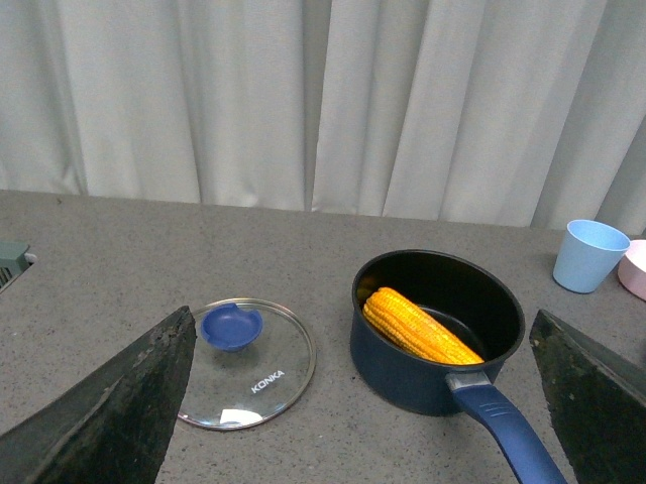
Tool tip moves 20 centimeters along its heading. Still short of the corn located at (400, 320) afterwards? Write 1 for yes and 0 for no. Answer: 1
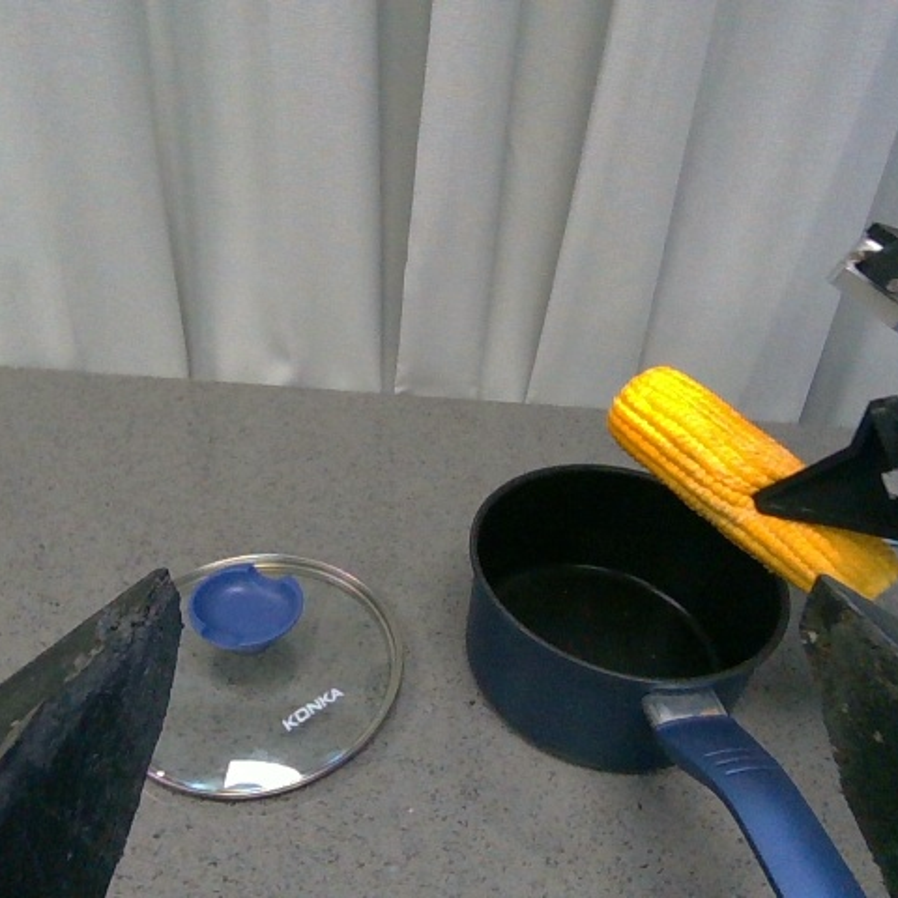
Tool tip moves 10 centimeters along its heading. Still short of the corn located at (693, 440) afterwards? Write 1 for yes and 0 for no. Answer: 1
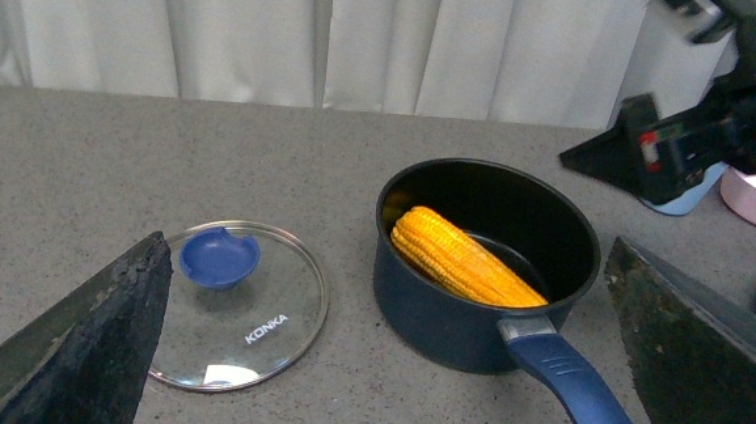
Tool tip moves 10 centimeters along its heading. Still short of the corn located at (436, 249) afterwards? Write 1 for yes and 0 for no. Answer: 1
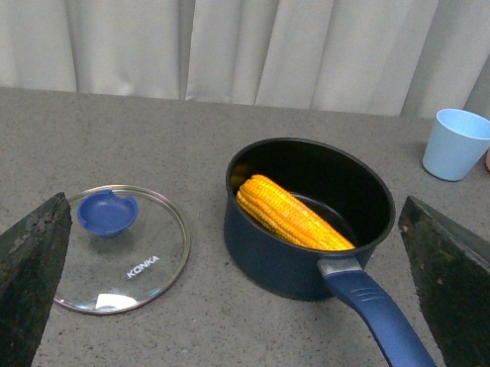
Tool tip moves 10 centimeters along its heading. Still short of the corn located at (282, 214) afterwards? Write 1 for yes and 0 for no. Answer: 1
